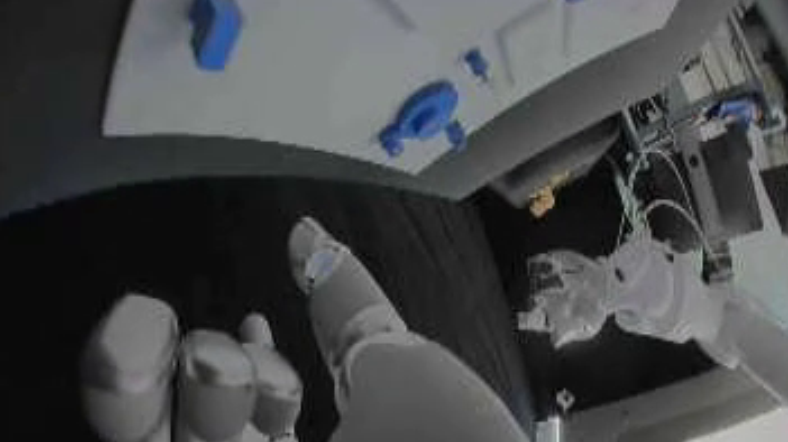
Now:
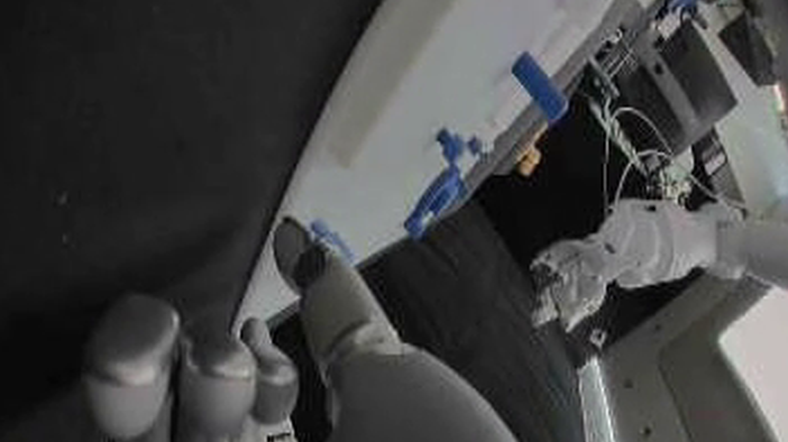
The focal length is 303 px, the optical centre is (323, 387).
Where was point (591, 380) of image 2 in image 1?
[549, 436]
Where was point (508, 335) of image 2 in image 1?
[479, 357]
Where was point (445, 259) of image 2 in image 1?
[432, 254]
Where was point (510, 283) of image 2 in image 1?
[493, 311]
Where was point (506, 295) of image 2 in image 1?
[486, 319]
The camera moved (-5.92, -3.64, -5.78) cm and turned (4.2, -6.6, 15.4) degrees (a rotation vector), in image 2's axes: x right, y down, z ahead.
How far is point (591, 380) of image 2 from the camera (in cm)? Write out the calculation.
Match in image 1: (549, 436)
Lens distortion: too large to triangulate
Depth ≈ 220.8 cm
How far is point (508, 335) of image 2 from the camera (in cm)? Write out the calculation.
Match in image 1: (479, 357)
Lens distortion: too large to triangulate
Depth ≈ 154.3 cm
